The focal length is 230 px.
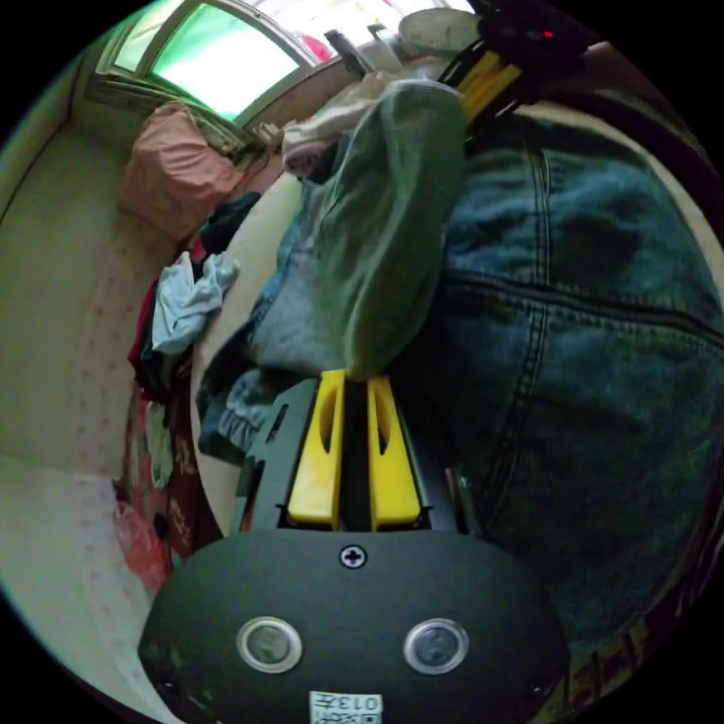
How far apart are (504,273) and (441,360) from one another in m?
0.089

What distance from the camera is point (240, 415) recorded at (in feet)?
0.674

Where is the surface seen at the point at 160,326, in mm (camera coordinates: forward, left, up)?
(424, 478, 92)

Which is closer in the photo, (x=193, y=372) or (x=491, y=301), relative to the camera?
(x=491, y=301)

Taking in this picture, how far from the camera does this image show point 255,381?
219 millimetres

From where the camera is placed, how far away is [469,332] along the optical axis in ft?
0.534

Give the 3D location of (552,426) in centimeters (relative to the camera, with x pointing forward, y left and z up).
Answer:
(12.0, -12.7, -4.0)

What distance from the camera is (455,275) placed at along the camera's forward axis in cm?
17.7

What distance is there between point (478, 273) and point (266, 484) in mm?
198

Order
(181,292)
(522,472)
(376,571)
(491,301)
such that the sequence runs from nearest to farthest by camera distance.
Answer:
(376,571) < (522,472) < (491,301) < (181,292)

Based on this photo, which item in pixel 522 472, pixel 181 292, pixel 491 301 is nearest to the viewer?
pixel 522 472

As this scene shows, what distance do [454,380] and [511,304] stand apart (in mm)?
73

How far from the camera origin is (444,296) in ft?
0.587

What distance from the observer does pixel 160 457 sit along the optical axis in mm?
604

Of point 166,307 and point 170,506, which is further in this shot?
point 170,506

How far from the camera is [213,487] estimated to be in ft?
1.038

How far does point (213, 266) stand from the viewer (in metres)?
0.492

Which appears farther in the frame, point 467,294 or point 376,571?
point 467,294

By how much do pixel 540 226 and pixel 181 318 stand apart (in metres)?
0.607

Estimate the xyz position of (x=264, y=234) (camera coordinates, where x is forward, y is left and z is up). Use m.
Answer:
(0.424, 0.201, 0.270)

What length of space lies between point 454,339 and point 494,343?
0.030 meters

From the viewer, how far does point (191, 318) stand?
1.354 ft
